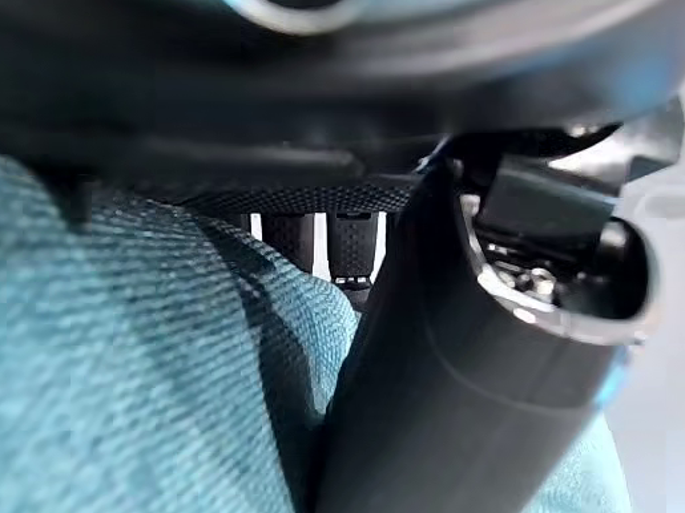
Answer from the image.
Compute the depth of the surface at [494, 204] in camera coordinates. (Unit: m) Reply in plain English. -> Looks like 0.063 meters.
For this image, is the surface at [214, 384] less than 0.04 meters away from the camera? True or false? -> false
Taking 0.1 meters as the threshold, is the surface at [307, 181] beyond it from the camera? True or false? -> false
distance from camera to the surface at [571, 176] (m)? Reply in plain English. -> Its depth is about 0.062 meters.
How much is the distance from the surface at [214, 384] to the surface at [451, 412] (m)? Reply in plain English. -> Looks like 0.040 meters.
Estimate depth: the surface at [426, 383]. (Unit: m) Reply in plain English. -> I'd say 0.066 meters.
